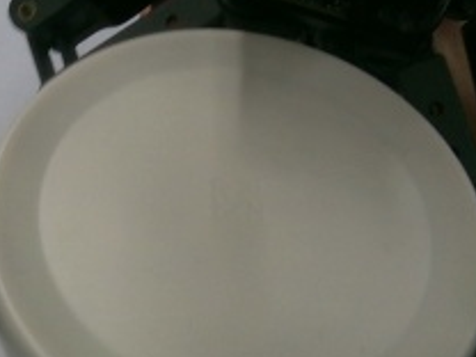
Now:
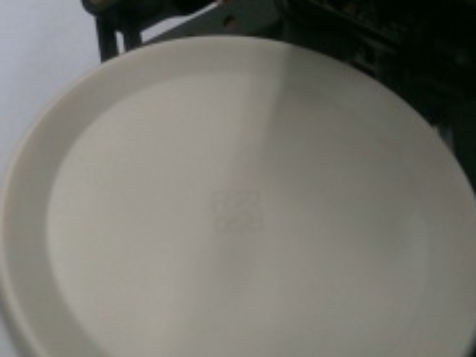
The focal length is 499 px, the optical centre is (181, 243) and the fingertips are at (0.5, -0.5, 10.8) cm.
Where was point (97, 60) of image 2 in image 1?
[33, 80]
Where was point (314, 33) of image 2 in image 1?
[255, 22]
